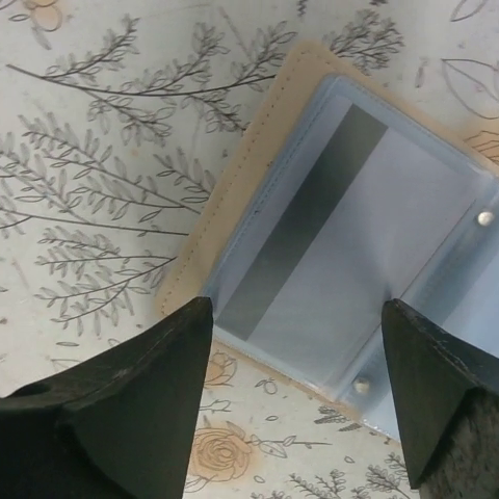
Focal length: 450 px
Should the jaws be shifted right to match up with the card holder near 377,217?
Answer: Yes
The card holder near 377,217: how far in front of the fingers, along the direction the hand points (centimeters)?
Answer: 2.2 centimeters
